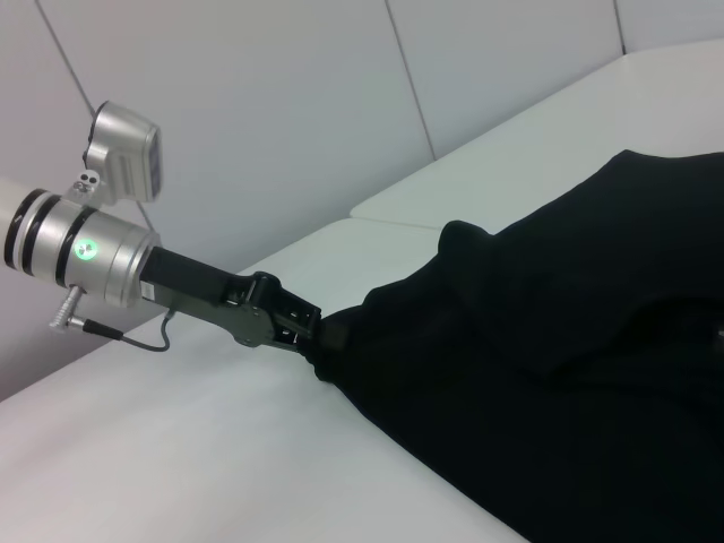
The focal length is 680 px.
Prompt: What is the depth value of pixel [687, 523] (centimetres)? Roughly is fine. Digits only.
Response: 28

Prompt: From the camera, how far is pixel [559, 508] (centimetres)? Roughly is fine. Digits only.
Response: 31

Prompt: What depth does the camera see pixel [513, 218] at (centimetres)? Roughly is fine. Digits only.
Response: 65

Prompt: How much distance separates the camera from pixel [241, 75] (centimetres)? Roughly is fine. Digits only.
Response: 82

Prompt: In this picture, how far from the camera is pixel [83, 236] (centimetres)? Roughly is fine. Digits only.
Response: 44

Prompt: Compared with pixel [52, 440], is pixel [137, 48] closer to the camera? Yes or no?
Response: No.

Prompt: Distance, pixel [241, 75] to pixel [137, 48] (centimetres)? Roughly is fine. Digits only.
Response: 12

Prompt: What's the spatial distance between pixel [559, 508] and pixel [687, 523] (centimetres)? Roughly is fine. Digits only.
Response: 5

